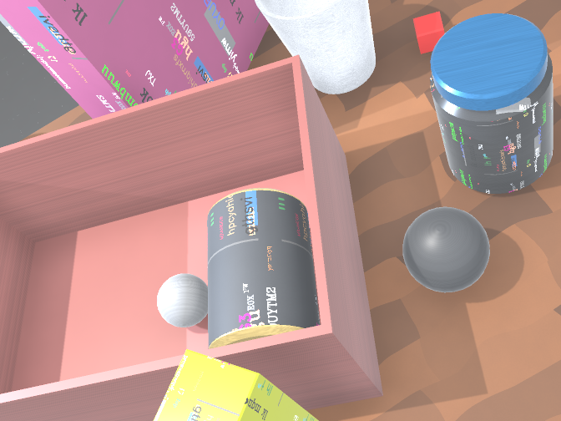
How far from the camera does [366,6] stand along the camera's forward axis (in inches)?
20.17

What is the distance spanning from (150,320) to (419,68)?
306 mm

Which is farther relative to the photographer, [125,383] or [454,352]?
[454,352]

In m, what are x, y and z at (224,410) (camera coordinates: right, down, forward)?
(-0.023, 0.080, 0.261)

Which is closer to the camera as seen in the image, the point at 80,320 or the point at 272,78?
the point at 272,78

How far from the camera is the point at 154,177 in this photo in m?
0.530

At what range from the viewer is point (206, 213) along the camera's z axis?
547 millimetres

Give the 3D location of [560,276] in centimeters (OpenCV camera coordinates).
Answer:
(18.4, 4.4, 41.9)

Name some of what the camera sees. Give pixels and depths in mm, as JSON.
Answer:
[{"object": "ball", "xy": [183, 300], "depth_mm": 467}, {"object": "can", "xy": [259, 267], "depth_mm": 414}, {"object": "block", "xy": [428, 31], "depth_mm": 537}]

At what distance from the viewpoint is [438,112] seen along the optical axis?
42.1 centimetres

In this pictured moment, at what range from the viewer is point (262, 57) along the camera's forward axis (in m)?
0.626

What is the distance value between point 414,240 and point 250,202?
0.371 feet

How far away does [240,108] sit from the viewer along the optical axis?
0.468 meters

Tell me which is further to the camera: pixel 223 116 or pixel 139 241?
pixel 139 241

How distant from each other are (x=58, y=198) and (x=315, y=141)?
0.811ft

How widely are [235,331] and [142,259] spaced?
177 millimetres

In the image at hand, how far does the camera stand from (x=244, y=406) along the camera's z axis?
0.851 feet

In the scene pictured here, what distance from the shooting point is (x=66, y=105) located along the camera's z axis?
2.152 meters
